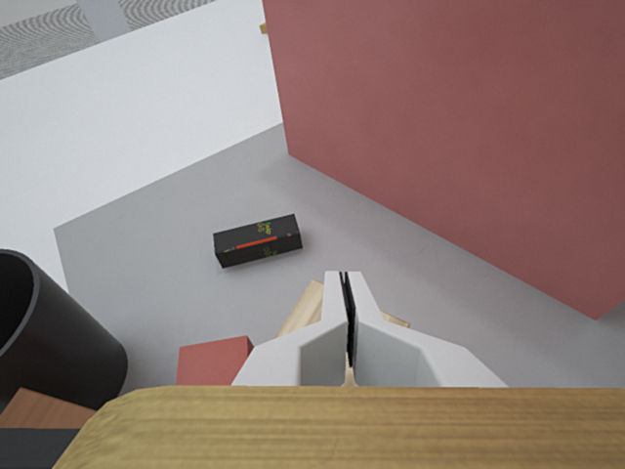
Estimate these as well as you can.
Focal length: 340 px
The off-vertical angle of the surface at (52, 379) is 5°.
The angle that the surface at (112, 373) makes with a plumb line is 5°.
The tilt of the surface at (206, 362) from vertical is 90°.
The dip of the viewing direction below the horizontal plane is 52°.
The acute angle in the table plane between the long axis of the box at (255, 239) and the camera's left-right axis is 14°.
